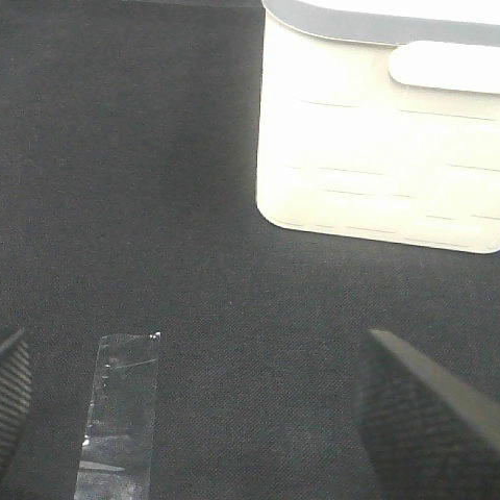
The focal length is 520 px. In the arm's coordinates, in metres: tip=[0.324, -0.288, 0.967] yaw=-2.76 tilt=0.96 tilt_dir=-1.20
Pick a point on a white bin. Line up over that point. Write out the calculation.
White bin: at (391, 135)
Where the gripper would land: below the image
Error right in the image ≈ 0.135 m
Error up in the image ≈ 0.201 m
Image right, in the arm's axes = (cos(yaw), sin(yaw)) = (cos(-2.76), sin(-2.76)) = (-0.928, -0.372)
Image up, in the arm's axes = (-sin(yaw), cos(yaw)) = (0.372, -0.928)
Move = error right × image right + error up × image up = 0.135 × (-0.928, -0.372) + 0.201 × (0.372, -0.928) = (-0.051, -0.237) m
Target = tip + move = (0.324, -0.288) + (-0.051, -0.237) = (0.273, -0.525) m
Length of the move = √((-0.051)² + (-0.237)²) = 0.242 m
Already lined up (within 0.02 m)? 0.242 ≥ 0.02, so no
